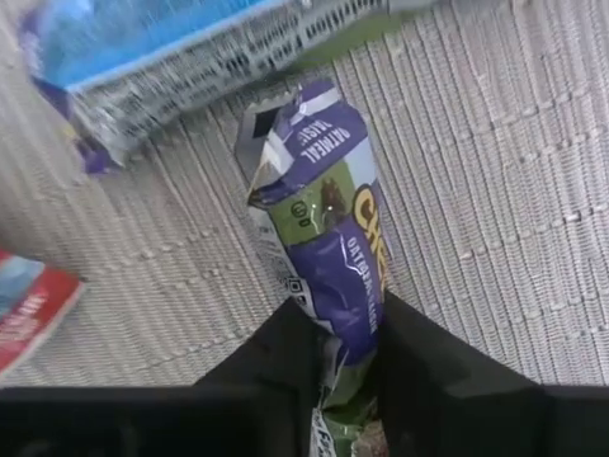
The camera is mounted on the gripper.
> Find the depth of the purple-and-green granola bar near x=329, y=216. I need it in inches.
3.0 inches
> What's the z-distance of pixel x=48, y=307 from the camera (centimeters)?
10.9 centimeters
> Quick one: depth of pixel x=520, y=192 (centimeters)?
11.2 centimeters
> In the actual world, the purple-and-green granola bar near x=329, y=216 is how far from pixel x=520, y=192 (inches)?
2.6 inches
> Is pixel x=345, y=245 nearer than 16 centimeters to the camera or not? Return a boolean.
True
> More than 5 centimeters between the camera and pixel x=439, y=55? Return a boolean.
True
